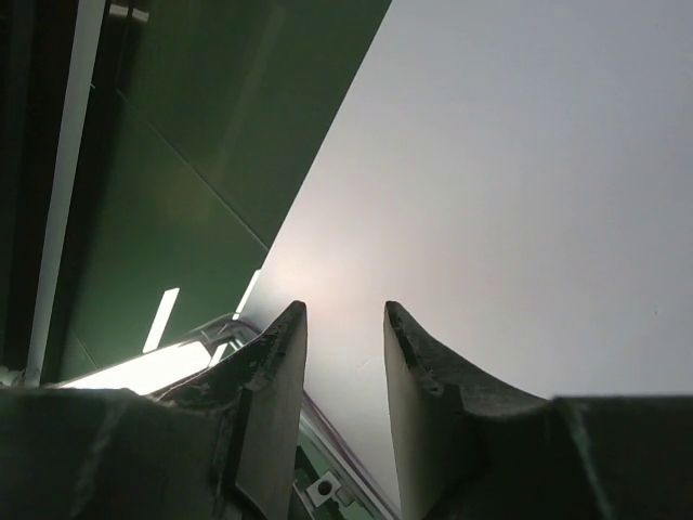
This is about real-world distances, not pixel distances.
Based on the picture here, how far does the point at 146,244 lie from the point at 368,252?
0.959m

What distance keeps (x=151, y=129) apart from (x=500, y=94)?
1.054 meters

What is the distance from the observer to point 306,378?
79.0 centimetres

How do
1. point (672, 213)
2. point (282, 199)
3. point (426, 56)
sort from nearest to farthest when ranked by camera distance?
1. point (672, 213)
2. point (426, 56)
3. point (282, 199)

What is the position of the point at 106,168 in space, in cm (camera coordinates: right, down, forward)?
(-81.4, -30.5, 140.3)

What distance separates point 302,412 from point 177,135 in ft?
2.687

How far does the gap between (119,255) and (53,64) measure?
0.613 meters

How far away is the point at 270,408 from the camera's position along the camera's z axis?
0.242ft

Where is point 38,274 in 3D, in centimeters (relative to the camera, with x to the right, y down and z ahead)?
(-127.9, 6.1, 171.8)

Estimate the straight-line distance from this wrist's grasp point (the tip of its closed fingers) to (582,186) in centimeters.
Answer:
42.9

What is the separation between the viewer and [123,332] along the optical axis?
1534 mm

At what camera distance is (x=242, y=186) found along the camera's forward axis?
3.380 feet

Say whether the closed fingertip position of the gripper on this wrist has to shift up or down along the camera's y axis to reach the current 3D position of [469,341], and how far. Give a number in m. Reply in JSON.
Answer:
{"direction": "down", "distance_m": 0.098}

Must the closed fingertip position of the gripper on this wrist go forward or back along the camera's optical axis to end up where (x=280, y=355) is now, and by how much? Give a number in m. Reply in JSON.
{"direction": "back", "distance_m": 0.055}

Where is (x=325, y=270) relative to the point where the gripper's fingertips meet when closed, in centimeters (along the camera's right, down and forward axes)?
(-4.0, 0.1, 56.4)

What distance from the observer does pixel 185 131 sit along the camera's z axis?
3.681 feet

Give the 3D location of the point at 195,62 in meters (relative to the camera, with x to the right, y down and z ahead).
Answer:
(-0.388, -0.495, 1.052)

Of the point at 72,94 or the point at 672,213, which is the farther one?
the point at 72,94

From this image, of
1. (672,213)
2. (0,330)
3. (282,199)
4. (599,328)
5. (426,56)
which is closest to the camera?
(672,213)

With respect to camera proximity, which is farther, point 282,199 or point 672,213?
point 282,199

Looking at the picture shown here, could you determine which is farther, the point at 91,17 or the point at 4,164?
the point at 4,164

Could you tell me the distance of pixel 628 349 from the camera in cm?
47.7

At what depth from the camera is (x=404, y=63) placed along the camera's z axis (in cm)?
56.7

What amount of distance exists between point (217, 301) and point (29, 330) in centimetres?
129.2

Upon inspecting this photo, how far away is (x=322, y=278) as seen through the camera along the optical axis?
2.370 feet

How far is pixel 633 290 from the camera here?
1.520 feet

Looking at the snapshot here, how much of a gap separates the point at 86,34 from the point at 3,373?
1573 millimetres
